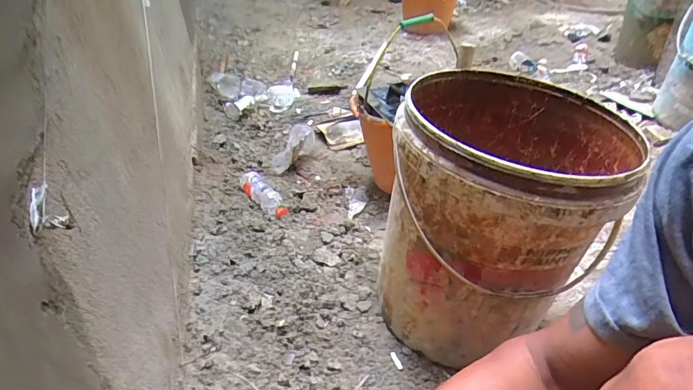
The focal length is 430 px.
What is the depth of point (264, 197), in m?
0.960
